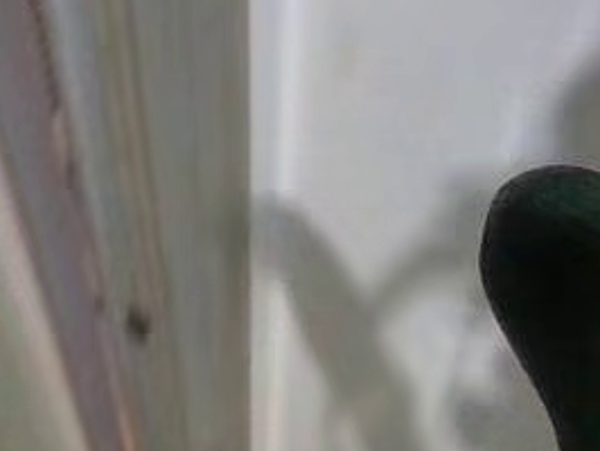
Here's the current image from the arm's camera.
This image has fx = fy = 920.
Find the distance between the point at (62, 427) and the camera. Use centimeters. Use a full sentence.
In this image, the depth of the point at (62, 427) is roughly 31.8 centimeters.
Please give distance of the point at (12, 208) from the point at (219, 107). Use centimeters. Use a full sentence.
The point at (12, 208) and the point at (219, 107) are 6.7 centimeters apart.
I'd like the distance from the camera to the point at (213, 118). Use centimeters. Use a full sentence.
Along the camera's viewing axis, the point at (213, 118) is 17.5 centimeters out.
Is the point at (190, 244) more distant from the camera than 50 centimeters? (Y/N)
N
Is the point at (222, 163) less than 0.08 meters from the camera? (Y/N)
N
